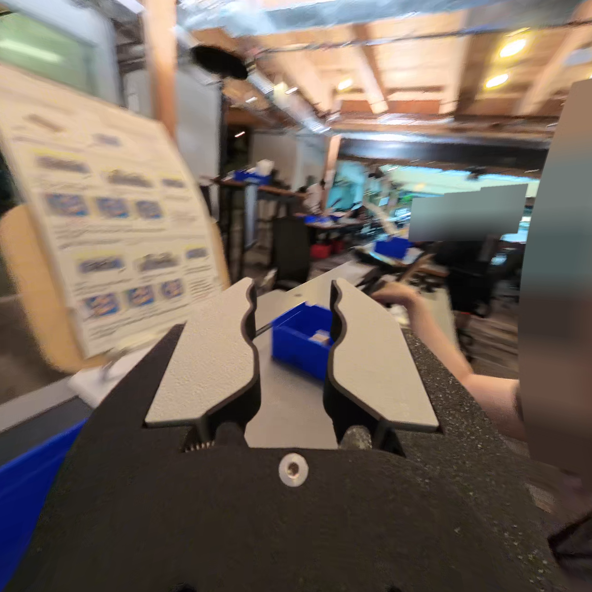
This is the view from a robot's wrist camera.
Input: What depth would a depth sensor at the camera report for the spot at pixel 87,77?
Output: around 9.9 ft
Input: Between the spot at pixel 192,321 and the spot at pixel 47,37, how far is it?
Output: around 15.6 ft
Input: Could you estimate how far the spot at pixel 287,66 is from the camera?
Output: around 13.2 ft
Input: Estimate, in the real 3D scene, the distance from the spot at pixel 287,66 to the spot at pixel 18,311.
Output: around 15.8 ft
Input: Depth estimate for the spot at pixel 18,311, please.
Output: around 6.1 ft
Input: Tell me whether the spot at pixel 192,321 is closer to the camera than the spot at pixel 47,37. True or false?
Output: true
